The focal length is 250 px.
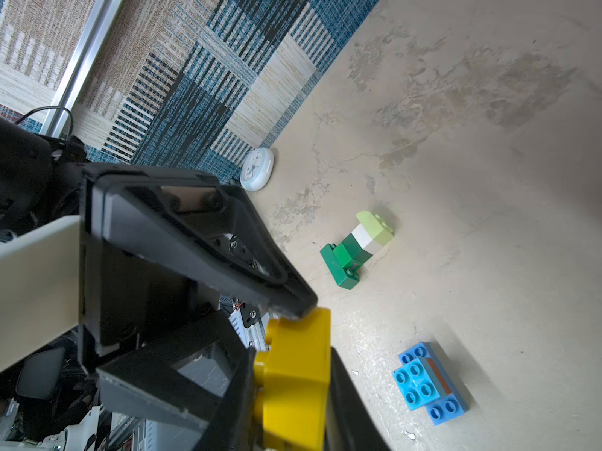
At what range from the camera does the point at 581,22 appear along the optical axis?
0.974 feet

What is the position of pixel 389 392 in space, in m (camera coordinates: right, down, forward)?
(0.103, 0.182, 0.302)

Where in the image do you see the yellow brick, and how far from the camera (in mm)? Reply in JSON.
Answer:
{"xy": [295, 371], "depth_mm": 76}

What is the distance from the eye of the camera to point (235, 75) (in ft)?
1.931

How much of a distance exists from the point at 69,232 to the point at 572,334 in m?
0.364

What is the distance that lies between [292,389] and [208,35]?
2.111 ft

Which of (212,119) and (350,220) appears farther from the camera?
(212,119)

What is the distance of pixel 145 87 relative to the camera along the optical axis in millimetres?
534

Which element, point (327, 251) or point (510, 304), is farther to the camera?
point (327, 251)

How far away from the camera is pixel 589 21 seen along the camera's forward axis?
29.2 cm

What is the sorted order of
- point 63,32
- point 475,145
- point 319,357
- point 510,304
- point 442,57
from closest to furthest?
point 319,357 < point 510,304 < point 475,145 < point 442,57 < point 63,32

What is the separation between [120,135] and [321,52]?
0.516 m

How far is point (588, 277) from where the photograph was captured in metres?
0.232

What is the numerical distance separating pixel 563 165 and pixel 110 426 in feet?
3.779

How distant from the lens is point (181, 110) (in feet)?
1.929

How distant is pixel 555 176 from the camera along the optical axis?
0.269m

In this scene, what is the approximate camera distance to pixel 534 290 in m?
0.251

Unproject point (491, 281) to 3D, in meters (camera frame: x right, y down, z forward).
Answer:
(0.198, 0.054, 0.274)
